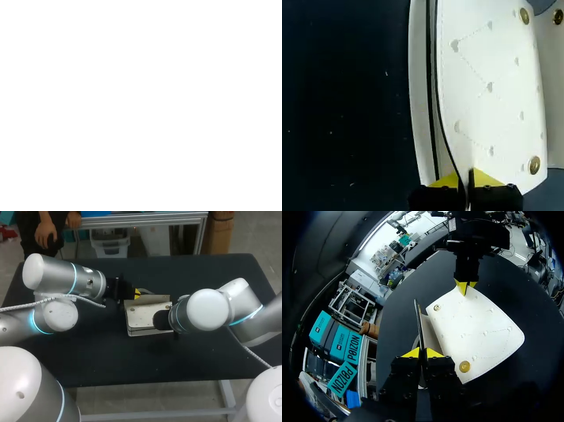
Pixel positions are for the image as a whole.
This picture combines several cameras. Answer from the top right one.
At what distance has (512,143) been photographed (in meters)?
0.12

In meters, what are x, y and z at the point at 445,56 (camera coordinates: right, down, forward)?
(0.012, -0.029, 0.094)

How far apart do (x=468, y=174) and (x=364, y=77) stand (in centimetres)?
10.1

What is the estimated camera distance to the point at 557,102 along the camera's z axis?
129 millimetres

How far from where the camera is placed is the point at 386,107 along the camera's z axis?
126 mm

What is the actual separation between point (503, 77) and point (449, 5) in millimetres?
68

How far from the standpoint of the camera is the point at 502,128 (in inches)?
4.60

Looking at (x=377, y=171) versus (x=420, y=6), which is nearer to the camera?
(x=377, y=171)

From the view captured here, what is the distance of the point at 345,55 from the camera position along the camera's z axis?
0.381 ft

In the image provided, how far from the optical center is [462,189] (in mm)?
84

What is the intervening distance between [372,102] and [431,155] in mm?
62

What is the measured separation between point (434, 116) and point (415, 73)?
0.129ft

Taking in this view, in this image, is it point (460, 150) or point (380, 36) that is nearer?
point (460, 150)

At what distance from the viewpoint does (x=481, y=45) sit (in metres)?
0.11

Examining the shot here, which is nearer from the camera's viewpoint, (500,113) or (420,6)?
(500,113)

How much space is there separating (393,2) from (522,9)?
13.3 cm

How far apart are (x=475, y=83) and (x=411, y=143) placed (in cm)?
6.7

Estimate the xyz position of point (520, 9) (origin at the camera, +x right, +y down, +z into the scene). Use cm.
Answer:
(9.4, -10.4, 13.1)

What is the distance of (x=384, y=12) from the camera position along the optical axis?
0.423 feet

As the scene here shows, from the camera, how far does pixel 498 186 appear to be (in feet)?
0.24

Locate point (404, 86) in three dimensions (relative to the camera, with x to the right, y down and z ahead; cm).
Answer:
(-1.5, -1.5, 13.3)
